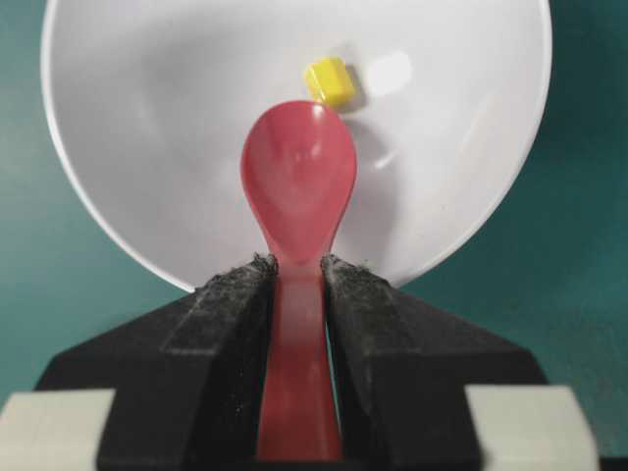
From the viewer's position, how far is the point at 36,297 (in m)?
0.287

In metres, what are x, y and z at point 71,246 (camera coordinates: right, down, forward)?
(-0.106, 0.001, 0.283)

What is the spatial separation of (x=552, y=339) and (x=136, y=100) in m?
0.183

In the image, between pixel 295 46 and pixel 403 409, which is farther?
pixel 295 46

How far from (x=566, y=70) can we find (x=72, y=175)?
0.604 ft

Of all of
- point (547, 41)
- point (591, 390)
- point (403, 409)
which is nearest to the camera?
point (403, 409)

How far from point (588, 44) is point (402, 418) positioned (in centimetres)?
21.5

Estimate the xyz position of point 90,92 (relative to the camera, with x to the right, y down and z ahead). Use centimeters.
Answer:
(-7.5, -5.2, 21.8)

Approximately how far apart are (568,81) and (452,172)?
0.202ft

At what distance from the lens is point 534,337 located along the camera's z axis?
0.820ft

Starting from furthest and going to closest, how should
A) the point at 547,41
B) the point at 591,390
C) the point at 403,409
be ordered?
the point at 591,390 > the point at 547,41 > the point at 403,409

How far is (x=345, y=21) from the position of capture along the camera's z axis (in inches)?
9.77

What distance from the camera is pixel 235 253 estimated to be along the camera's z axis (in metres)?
0.236

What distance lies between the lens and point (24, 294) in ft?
0.947

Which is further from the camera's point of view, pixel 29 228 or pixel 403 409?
pixel 29 228

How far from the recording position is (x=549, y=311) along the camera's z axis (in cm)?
24.8

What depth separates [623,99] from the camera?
0.786 feet

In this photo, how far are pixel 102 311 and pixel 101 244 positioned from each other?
0.097ft

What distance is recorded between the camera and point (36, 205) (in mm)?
285

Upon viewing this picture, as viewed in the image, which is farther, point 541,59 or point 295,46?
point 295,46

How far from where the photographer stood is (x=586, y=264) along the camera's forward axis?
9.65 inches

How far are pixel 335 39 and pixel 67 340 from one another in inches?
6.88

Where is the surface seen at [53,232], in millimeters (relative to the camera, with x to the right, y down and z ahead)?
(-114, -6, 284)
